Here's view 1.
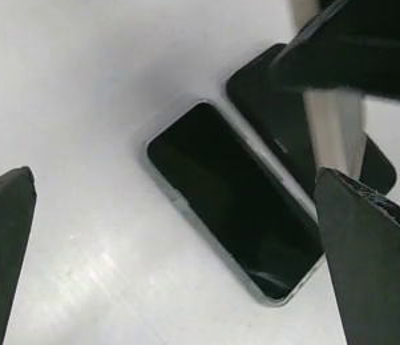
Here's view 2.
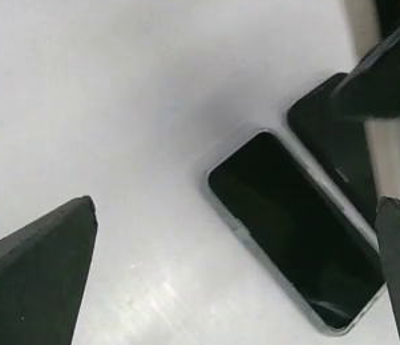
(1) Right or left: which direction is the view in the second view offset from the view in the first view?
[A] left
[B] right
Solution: [A] left
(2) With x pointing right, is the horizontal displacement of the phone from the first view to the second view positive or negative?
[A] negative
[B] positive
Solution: [B] positive
